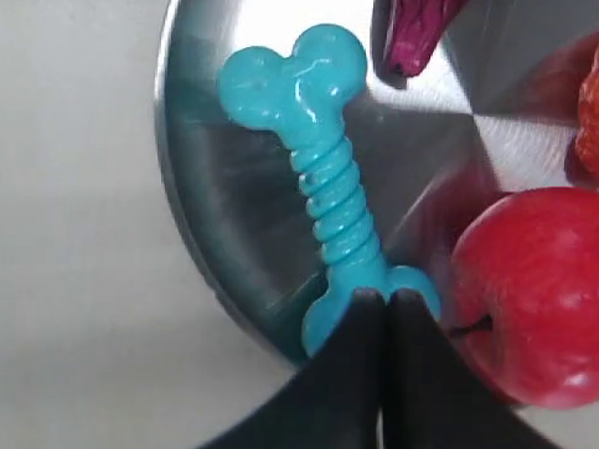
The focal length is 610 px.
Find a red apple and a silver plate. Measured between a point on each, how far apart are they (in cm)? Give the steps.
Red apple: pixel (564, 271), depth ~ 21.1 cm
Silver plate: pixel (479, 128), depth ~ 27.0 cm
Difference in the image plane ~ 5.8 cm
Depth difference = 27.0 - 21.1 = 5.9 cm
Distance = sqrt(difference in the image plane**2 + depth difference**2) = sqrt(5.8**2 + 5.9**2) = 8.3 cm
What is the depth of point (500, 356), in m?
0.220
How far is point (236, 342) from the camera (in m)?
0.261
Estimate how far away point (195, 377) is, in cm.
25.9
